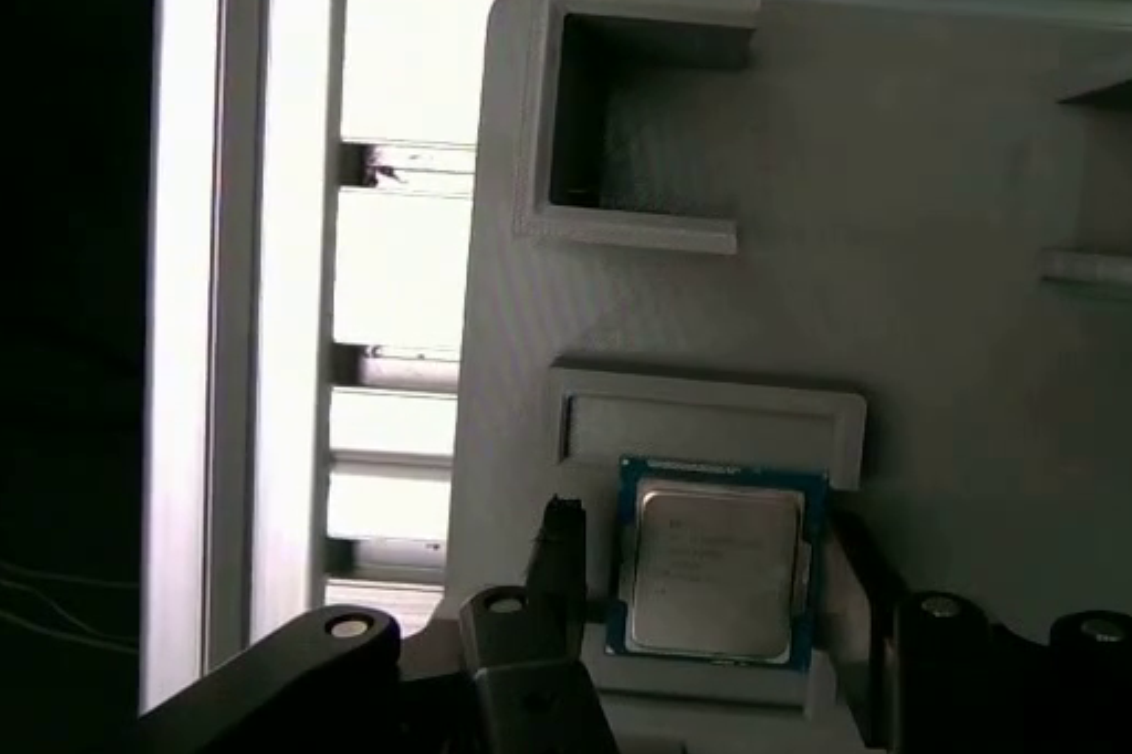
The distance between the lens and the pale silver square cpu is 15.5 cm.
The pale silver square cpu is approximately 3.1 cm in width.
